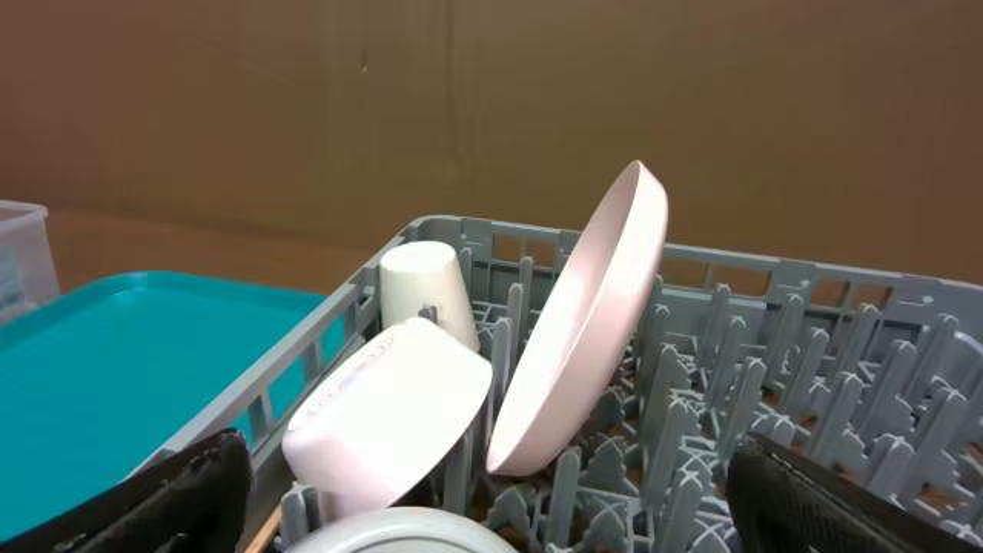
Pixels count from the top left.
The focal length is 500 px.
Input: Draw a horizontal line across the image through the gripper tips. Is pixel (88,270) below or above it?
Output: Above.
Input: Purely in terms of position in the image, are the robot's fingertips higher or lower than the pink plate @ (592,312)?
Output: Lower.
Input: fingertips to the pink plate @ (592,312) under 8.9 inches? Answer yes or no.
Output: Yes.
